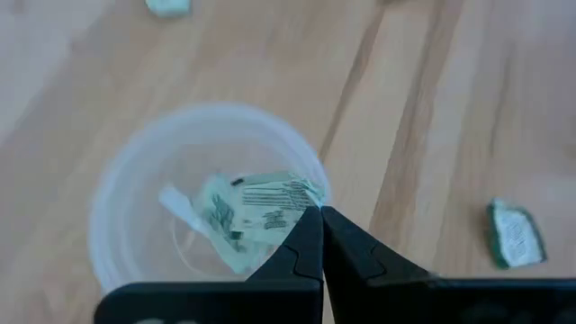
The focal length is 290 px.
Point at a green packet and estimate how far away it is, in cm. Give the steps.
Pixel: (517, 243)
Edges: (510, 204), (521, 266)
Size in the image = sqrt((521 - 510)**2 + (266 - 204)**2) = 63 px
Real size ~ 3.9 cm
Distance = focal length * real size / size in the image = 290 * 3.9 / 63 = 18.0 cm
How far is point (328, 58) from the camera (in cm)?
21.5
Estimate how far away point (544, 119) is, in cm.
22.6
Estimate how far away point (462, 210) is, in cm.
19.5
